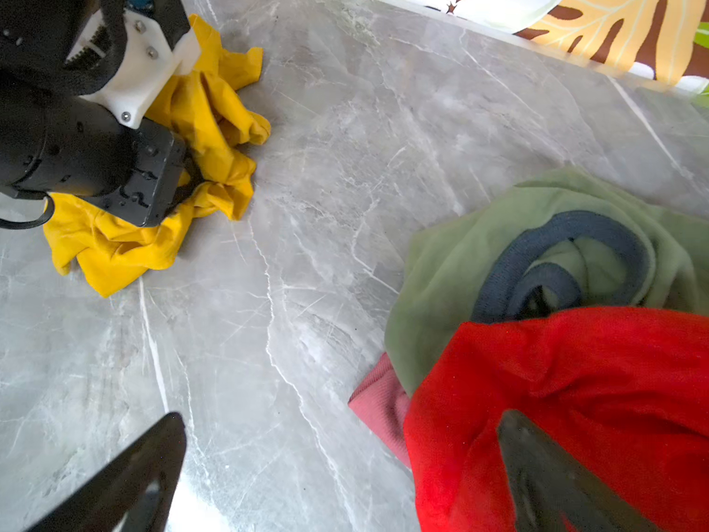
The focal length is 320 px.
To bring the fingertips to the green cloth @ (695, 267), the gripper must move 16.4 centimetres right, 1.6 centimetres up and 6.2 centimetres forward.
The red cloth @ (657, 392) lies roughly 12.3 centimetres from the fingertips.
